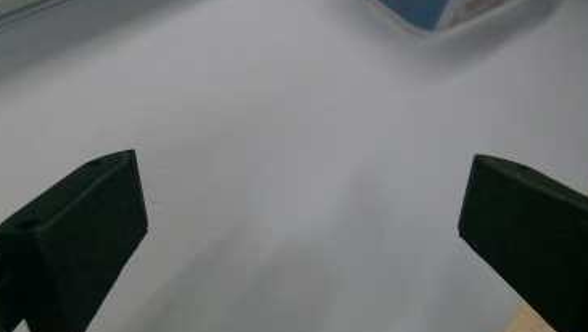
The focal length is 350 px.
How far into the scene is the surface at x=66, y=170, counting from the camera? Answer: 14.2 cm
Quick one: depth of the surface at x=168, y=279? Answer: 12.2 cm
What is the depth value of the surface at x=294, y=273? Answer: 12.8 cm
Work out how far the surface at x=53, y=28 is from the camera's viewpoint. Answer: 18.6 cm
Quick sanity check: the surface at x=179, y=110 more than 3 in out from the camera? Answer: yes
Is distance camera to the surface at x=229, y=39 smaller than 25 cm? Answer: yes
